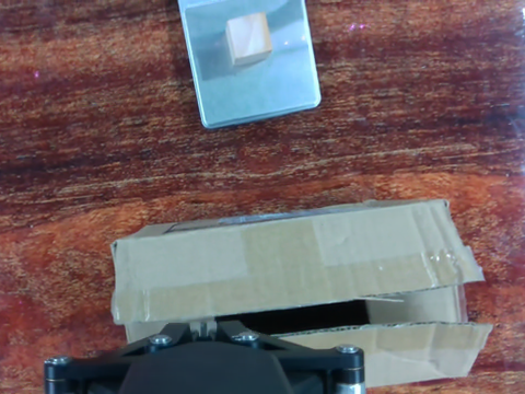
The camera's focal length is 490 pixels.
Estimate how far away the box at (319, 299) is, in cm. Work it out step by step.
True size ≈ 19.3 cm
Edge pixels: (116, 321), (463, 284)
Size in the image = √((463 - 116)² + (321 - 284)²) = 349 px
Depth = focal length × true size / size in the image = 490 × 19.3 / 349 = 27.1 cm
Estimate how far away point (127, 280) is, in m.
0.29
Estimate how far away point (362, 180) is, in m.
0.45
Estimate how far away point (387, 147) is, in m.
0.45
